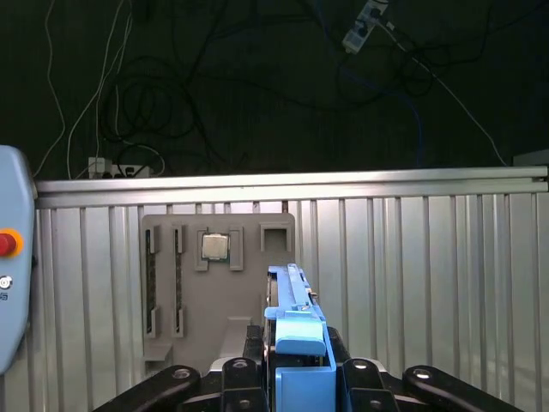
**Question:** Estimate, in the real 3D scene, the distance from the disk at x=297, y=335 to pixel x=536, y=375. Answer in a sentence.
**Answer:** It comes to 545 millimetres.

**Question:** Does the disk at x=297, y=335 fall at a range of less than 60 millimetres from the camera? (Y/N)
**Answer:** N

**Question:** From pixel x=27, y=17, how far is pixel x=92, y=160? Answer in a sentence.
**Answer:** I get 609 millimetres.

